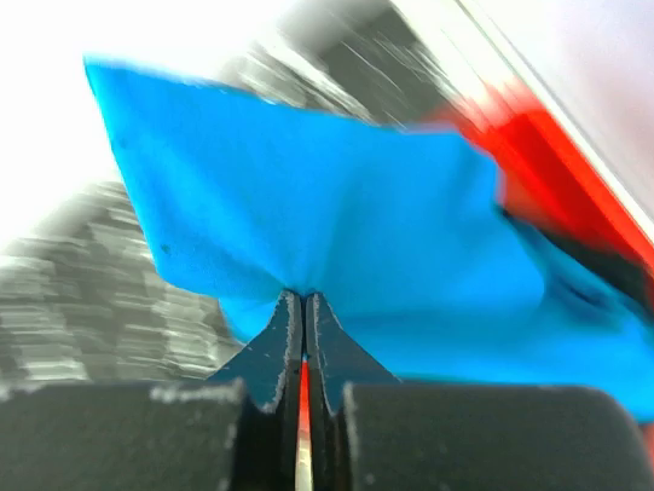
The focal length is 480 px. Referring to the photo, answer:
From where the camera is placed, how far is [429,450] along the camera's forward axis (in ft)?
0.105

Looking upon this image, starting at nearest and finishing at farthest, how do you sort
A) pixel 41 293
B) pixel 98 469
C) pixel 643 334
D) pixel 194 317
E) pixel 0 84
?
1. pixel 98 469
2. pixel 643 334
3. pixel 0 84
4. pixel 194 317
5. pixel 41 293

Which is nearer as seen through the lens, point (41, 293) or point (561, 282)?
point (561, 282)

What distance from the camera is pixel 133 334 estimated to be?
0.578 metres

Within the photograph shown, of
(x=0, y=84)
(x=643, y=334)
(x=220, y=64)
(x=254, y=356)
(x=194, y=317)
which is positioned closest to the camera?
(x=254, y=356)

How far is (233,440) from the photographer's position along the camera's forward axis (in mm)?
35

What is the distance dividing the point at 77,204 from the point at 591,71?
58.3 cm

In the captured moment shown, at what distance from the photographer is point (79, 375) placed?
23.42 inches

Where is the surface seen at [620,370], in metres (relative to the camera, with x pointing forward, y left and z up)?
(0.330, -0.201, -0.086)

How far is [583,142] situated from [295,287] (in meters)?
0.383

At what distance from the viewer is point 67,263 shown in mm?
632

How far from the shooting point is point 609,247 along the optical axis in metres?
0.376

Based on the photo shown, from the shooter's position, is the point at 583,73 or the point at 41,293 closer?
the point at 583,73

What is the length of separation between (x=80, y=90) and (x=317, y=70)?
0.260 meters

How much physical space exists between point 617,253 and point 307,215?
307 mm

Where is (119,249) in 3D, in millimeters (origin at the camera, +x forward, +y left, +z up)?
(607, 272, -5)

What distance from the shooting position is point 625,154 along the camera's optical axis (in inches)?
16.03

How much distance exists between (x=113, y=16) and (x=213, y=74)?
0.133 metres

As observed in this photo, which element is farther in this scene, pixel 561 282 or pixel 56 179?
pixel 56 179

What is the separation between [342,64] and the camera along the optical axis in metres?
0.549

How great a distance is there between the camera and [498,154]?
0.434m

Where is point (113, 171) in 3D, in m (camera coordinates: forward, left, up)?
(0.571, 0.264, 0.092)
